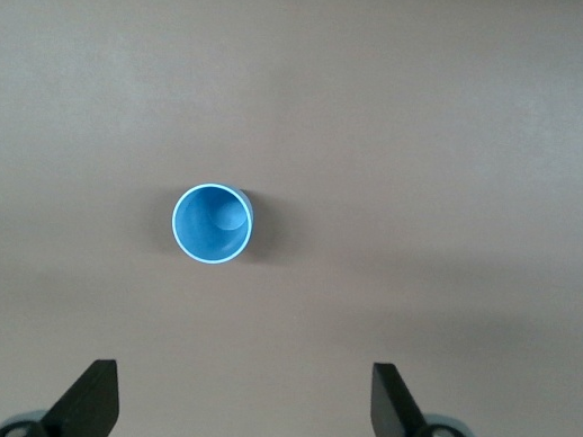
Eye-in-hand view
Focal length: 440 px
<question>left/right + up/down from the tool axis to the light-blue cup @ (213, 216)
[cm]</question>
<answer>6.3cm left / 1.3cm up</answer>
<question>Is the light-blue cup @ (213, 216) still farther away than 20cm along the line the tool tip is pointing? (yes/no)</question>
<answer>yes</answer>
